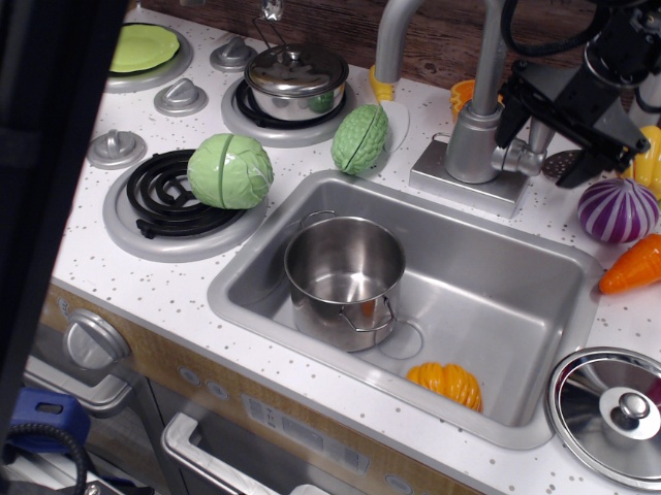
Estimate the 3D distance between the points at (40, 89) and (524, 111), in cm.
36.4
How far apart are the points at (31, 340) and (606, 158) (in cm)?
37.3
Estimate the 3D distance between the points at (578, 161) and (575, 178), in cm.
1.3
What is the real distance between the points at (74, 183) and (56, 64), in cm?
2.9
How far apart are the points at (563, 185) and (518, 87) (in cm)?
8.4
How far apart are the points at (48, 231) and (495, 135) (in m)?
0.375
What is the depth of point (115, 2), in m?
0.125
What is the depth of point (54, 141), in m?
0.133
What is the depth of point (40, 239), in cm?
14.5
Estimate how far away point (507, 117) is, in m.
0.438
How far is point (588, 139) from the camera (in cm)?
42.3
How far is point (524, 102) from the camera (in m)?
0.427
